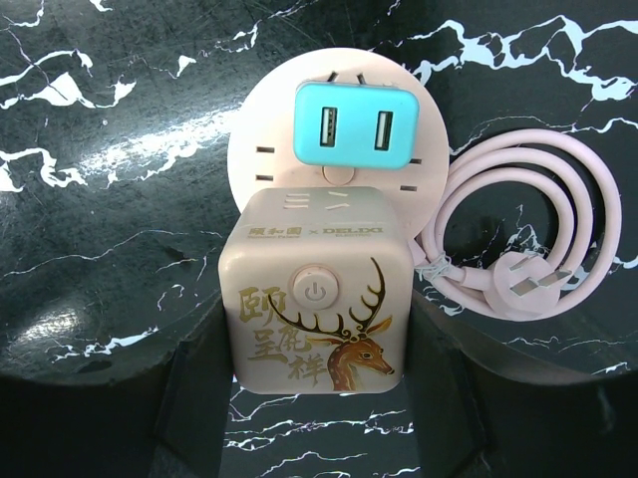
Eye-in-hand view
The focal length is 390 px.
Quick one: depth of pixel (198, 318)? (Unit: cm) 10.7 centimetres
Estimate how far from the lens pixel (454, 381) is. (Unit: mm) 83 millimetres
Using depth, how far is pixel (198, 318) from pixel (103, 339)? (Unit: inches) 7.0 inches
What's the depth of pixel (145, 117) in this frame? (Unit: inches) 7.6 inches
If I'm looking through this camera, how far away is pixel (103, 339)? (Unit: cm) 24.4 centimetres
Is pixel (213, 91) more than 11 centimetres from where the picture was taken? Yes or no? yes
